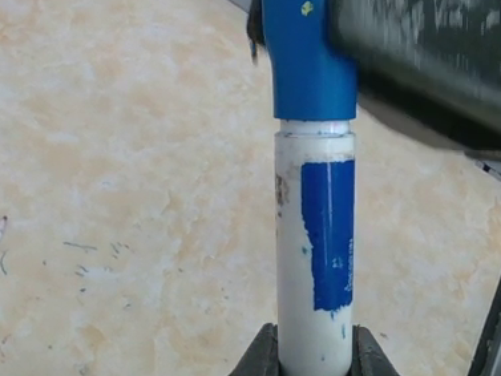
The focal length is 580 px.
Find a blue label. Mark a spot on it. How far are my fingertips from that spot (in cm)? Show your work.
Where the fingertips would meet: pixel (317, 342), depth ≈ 14.9 cm
Blue label: pixel (326, 177), depth ≈ 10.0 cm
Ahead = object depth - fingertip depth = 10.0 - 14.9 = -4.9 cm
Right of the fingertips ≈ 0.1 cm
Down from the fingertips ≈ -3.5 cm
Distance = √(ahead² + right² + down²) = √((-4.9)² + 0.1² + (-3.5)²) = 6.0 cm
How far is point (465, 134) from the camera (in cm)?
14.1
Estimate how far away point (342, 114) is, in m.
0.10
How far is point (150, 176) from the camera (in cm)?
50.4
